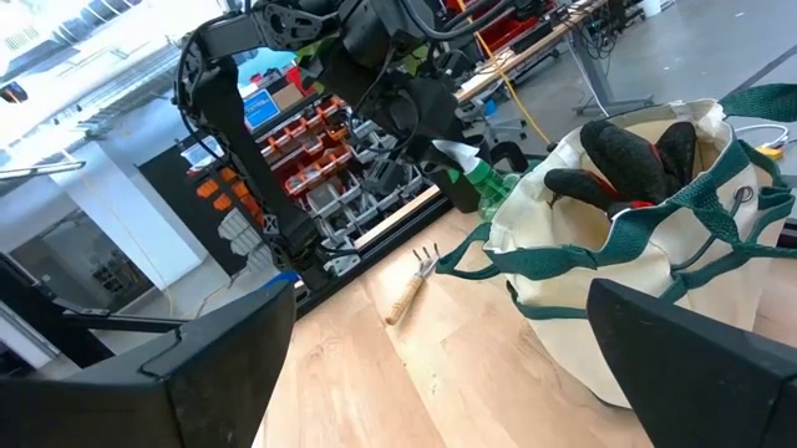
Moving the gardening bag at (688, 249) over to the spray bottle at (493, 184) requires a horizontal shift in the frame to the left.
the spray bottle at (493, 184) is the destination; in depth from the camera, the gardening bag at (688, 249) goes farther
